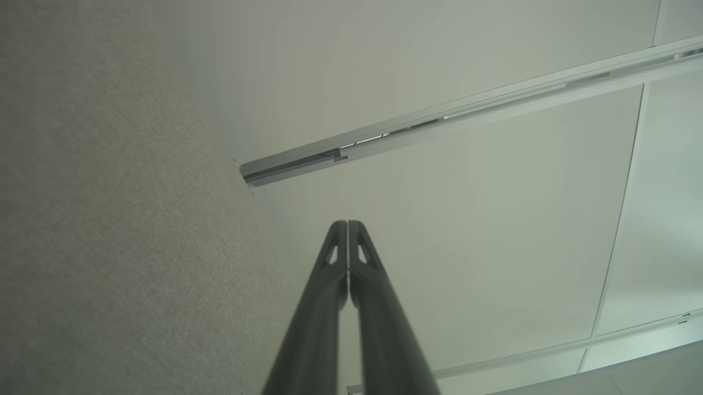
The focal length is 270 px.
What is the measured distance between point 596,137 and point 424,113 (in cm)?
48.1

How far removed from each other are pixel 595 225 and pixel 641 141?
26.7cm

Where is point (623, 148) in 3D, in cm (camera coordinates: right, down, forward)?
(73.8, -15.9, 71.3)

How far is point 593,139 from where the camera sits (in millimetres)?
698

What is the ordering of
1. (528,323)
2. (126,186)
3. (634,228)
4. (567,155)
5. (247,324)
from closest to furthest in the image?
(126,186), (247,324), (567,155), (634,228), (528,323)

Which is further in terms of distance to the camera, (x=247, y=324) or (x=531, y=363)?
(x=531, y=363)

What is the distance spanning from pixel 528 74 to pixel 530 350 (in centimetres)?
109.4

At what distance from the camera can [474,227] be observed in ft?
2.644

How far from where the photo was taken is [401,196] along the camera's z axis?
0.746 m

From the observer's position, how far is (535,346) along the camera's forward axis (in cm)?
109.4

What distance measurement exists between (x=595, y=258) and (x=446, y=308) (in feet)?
1.717

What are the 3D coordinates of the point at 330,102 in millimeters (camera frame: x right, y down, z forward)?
(-53, -238, 609)

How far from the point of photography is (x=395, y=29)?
54.9 centimetres

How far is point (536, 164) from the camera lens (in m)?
0.723

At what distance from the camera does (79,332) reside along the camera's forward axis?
13.0 centimetres

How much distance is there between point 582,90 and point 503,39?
9.61 inches

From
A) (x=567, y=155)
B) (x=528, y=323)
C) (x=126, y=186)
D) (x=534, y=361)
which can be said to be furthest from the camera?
(x=534, y=361)

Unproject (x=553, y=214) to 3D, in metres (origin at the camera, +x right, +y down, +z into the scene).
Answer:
(0.595, 0.024, 0.797)

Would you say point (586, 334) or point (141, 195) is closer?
point (141, 195)

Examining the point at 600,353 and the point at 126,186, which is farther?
the point at 600,353

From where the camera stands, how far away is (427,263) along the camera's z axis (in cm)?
85.9

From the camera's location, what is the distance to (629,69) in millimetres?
611

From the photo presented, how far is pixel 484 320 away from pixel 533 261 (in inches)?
11.45
